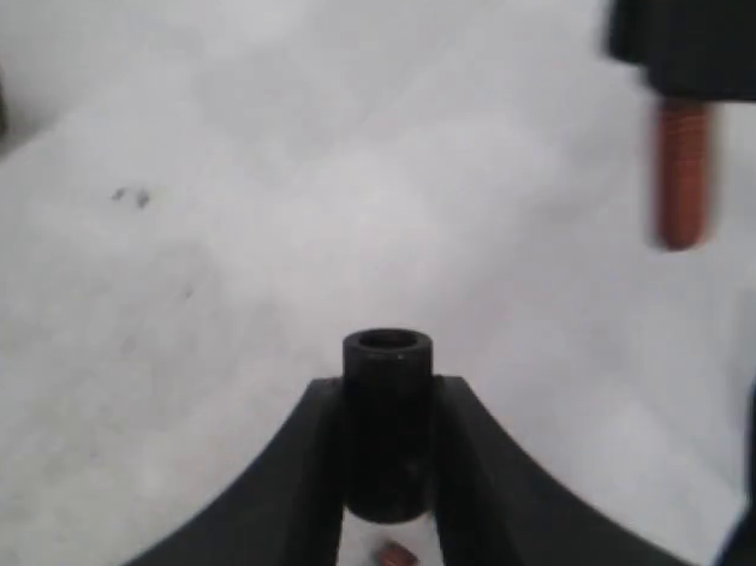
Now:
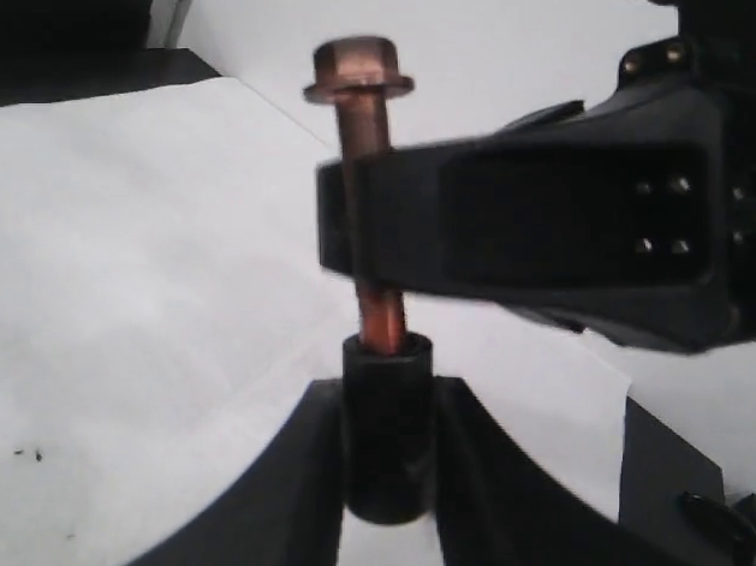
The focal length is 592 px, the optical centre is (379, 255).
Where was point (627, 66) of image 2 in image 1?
moved
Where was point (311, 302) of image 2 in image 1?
[393, 59]
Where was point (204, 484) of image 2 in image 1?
[284, 273]
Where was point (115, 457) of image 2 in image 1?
[186, 242]
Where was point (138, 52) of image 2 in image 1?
out of view
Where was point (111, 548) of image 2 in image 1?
[193, 338]
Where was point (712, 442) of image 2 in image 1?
out of view
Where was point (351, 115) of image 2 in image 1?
moved
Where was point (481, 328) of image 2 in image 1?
[593, 93]
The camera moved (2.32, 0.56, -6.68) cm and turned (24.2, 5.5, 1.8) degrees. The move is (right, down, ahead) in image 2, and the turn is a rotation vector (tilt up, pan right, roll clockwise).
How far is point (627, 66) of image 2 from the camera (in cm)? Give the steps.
In image 1: it moved, so can't triangulate
Estimated depth ≈ 15.0 cm
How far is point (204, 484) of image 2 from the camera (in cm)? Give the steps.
In image 1: (284, 273)
Lens distortion: small
Without the rotation = (284, 273) rotated by (-24.2, -5.5, -1.8) degrees = (214, 551)
Shift in y = 551 − 484 = 67 px
Pixels from centre = 551 − 255 = 296 px
Depth = (focal length × move down − pixels from centre × move ahead) ÷ shift = (592 × 0.56 − 296 × (-6.68)) ÷ 67 = (331.52 − (-1977.28)) ÷ 67 = 2308.8 ÷ 67 = 34.5 cm
